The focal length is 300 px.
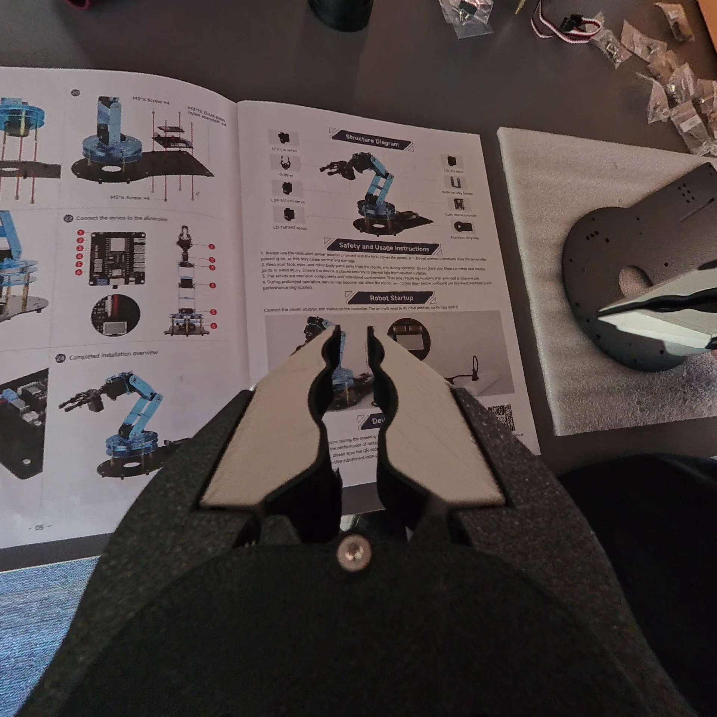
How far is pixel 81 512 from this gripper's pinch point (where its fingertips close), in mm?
171

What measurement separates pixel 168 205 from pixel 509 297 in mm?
261

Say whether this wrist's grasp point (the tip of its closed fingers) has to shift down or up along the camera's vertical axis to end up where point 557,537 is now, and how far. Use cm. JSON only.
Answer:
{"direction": "down", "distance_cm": 4.9}

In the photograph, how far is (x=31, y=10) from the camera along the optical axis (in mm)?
205

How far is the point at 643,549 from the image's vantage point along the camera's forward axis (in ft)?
0.600

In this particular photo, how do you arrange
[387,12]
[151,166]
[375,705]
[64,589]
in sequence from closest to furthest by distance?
[375,705] < [151,166] < [387,12] < [64,589]

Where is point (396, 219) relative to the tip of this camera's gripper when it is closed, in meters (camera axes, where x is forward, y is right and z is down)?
(0.088, 0.030, -0.097)

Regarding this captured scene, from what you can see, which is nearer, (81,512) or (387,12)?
(81,512)

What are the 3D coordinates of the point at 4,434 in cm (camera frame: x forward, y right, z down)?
(15.7, -18.5, 4.0)

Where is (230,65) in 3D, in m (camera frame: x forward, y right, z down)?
(0.232, -0.099, -0.226)

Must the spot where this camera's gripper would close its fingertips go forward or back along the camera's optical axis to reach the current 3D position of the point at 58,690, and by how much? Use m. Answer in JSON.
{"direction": "back", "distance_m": 0.112}

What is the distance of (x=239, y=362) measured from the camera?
193 mm

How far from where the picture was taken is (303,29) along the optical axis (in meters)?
0.254

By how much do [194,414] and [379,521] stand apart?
0.139m

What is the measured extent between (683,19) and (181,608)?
0.719 metres

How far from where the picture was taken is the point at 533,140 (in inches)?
11.26

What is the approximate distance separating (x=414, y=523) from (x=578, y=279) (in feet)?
0.934

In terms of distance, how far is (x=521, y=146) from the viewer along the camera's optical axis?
0.281 metres

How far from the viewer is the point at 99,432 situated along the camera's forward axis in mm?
164

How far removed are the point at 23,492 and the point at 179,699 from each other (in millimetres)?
190

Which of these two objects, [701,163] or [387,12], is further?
[701,163]

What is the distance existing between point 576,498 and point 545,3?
51.0cm

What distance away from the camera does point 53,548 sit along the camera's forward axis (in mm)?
155

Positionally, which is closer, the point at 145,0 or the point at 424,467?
the point at 424,467

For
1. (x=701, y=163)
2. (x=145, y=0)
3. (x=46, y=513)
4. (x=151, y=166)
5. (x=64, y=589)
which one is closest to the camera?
(x=46, y=513)

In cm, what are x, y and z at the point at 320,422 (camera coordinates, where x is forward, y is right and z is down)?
(8.4, -1.1, 1.8)

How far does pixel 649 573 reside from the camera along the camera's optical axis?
17.2cm
